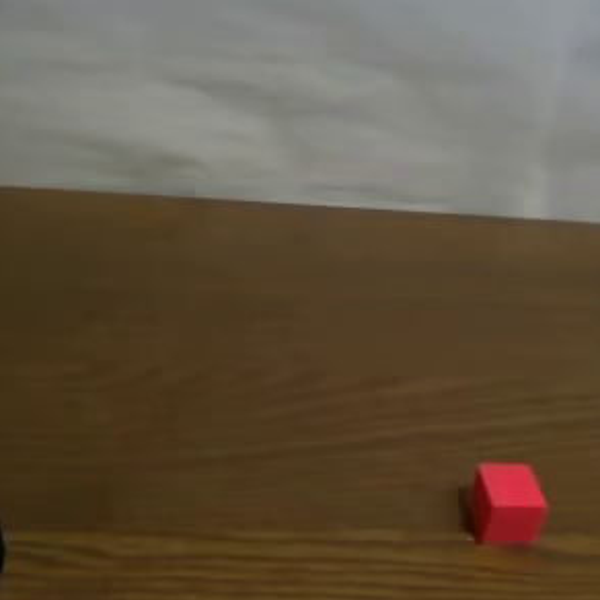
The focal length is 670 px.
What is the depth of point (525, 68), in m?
0.591
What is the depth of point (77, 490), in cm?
32.0
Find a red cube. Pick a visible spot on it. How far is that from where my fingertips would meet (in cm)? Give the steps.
Where the fingertips would meet: at (315, 533), depth ≈ 9.7 cm
Red cube: at (506, 500), depth ≈ 30.6 cm
Forward = object depth - fingertip depth = 30.6 - 9.7 = 20.9 cm
Right of the fingertips ≈ 8.8 cm
Down from the fingertips ≈ 6.2 cm
Distance = √(forward² + right² + down²) = √(20.9² + 8.8² + 6.2²) = 23.5 cm
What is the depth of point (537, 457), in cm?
37.0
